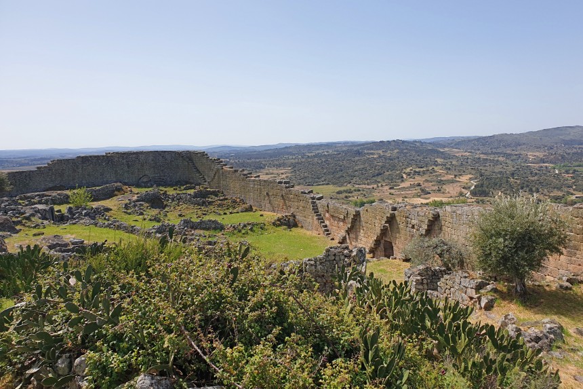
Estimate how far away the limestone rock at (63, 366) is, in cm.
472.3
